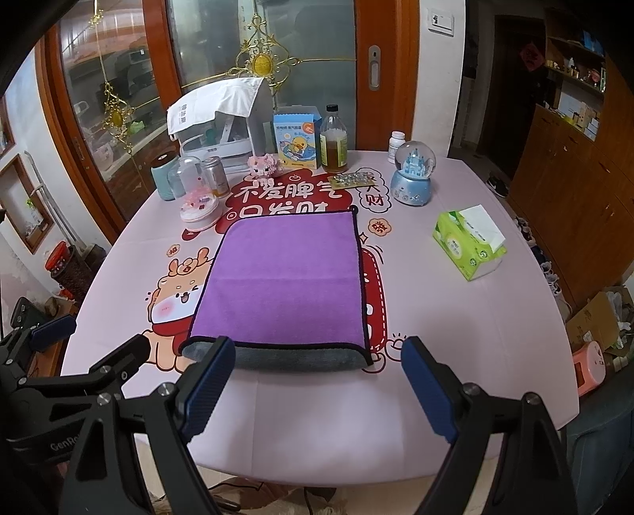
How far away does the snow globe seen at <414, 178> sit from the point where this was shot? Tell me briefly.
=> 0.494 m from the camera.
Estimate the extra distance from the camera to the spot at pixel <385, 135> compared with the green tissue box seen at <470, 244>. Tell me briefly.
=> Estimated 0.350 m.
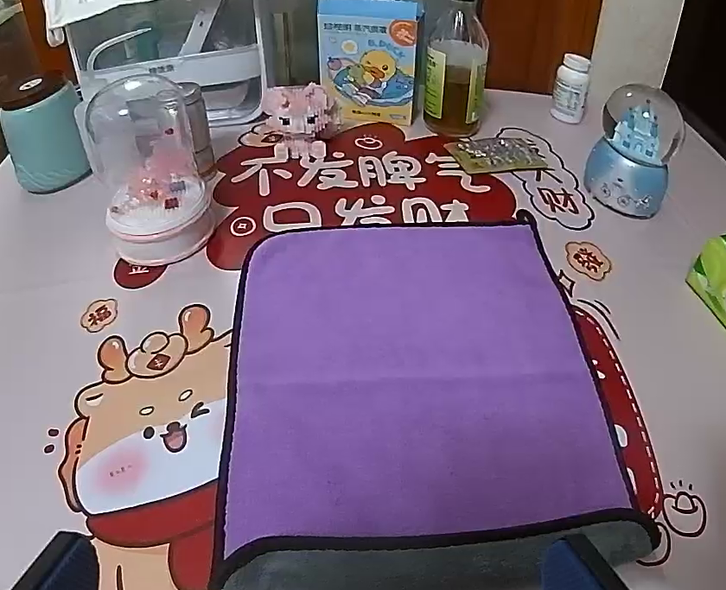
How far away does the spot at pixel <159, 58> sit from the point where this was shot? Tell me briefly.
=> 0.593 m from the camera.
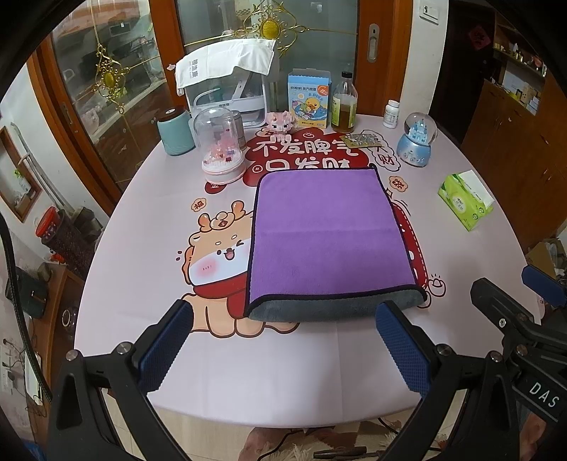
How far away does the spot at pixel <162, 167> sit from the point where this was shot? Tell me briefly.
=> 0.558 m from the camera.
